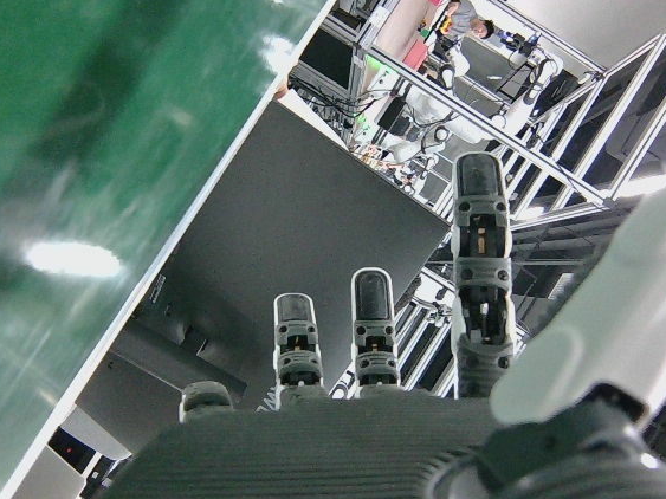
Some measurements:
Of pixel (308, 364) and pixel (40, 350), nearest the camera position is pixel (40, 350).
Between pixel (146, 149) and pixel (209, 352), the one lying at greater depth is pixel (209, 352).
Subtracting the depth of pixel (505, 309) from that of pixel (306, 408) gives -86 mm.
